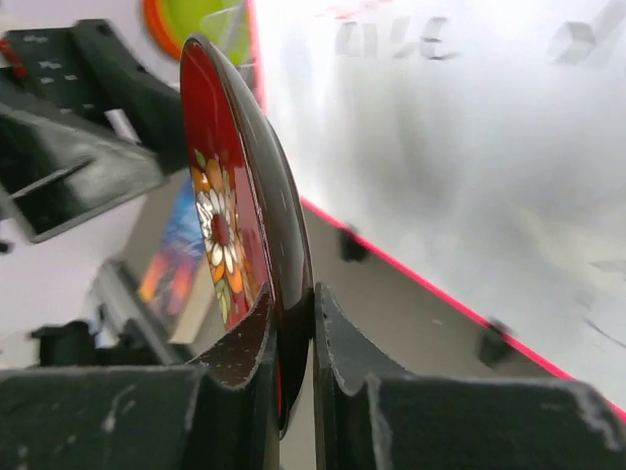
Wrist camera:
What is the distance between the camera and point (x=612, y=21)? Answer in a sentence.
The distance from the camera to point (x=612, y=21) is 149 mm.
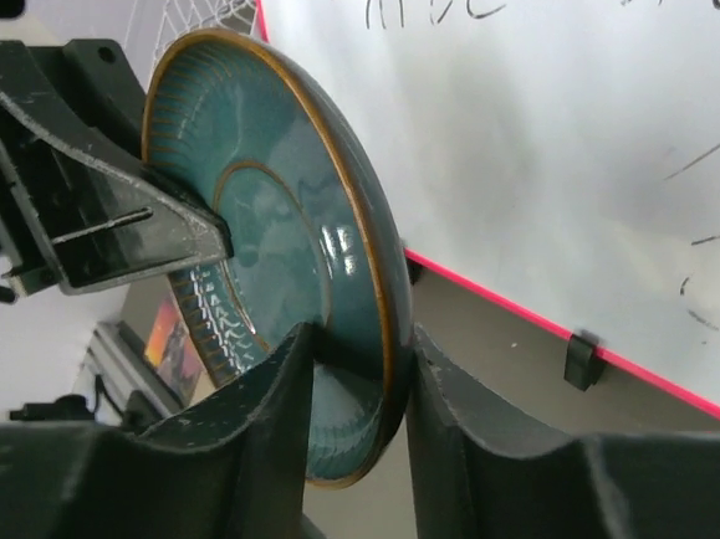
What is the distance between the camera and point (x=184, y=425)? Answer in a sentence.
The distance from the camera to point (x=184, y=425) is 75 mm.
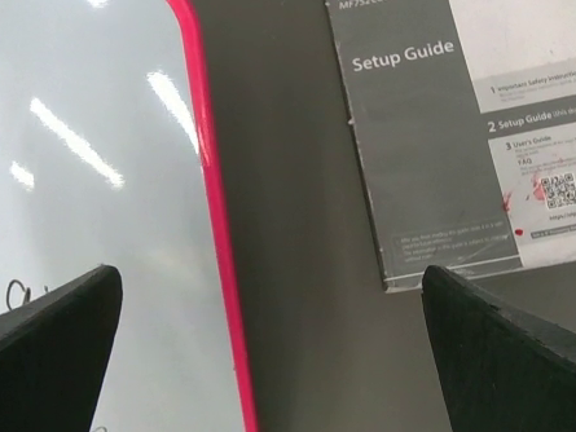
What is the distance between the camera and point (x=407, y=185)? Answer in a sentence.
The distance from the camera to point (x=407, y=185) is 340 mm.
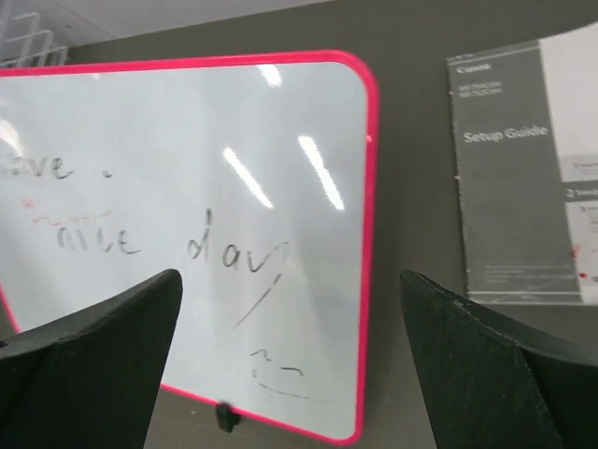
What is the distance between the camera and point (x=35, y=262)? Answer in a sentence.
The distance from the camera to point (x=35, y=262) is 363 mm.
